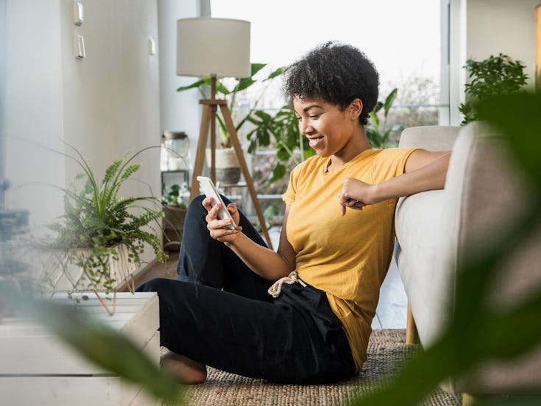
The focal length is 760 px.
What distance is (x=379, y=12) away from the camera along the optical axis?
20.3ft

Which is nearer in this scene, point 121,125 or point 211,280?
point 211,280

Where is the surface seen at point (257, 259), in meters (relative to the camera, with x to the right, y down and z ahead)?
(-0.03, 0.15, 2.04)

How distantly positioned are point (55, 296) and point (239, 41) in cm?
303

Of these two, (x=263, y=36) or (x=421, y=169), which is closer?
(x=421, y=169)

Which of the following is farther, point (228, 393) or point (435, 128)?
point (435, 128)

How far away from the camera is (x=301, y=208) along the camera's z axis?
2.08 meters

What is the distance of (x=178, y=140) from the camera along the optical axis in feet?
18.5

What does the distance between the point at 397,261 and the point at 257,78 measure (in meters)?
4.13

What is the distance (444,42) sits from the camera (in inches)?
245

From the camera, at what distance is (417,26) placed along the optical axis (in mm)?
6228

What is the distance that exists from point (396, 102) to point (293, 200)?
168 inches

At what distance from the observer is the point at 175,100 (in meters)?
5.87

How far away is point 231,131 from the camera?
174 inches

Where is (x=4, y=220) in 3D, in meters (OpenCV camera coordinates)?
(-0.56, 0.04, 1.60)

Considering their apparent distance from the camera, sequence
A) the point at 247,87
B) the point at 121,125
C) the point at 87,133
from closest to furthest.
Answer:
the point at 87,133, the point at 121,125, the point at 247,87

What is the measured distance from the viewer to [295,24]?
20.3ft

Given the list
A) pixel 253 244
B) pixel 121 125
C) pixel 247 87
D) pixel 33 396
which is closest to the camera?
pixel 33 396

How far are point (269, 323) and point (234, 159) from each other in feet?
11.4

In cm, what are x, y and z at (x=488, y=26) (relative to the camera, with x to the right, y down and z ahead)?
(169, -137, 594)

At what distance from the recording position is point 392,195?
1.77 m

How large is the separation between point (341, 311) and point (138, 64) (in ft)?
8.55

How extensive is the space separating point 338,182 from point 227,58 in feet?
7.65
